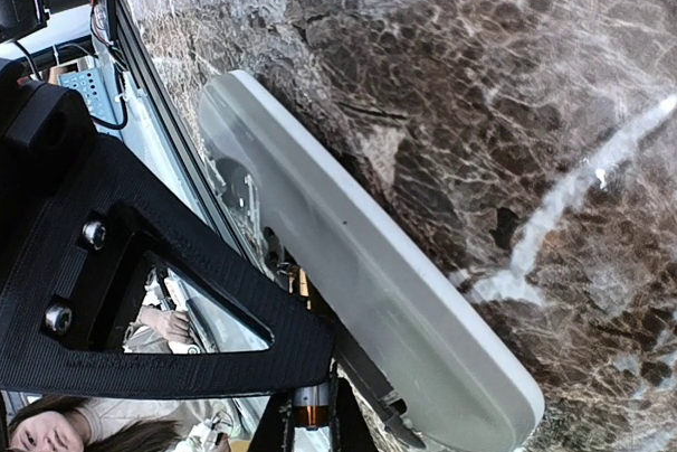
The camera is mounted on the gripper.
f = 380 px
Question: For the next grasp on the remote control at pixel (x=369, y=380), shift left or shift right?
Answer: Right!

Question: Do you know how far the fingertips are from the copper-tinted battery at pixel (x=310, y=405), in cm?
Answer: I'd put it at 1.1 centimetres.

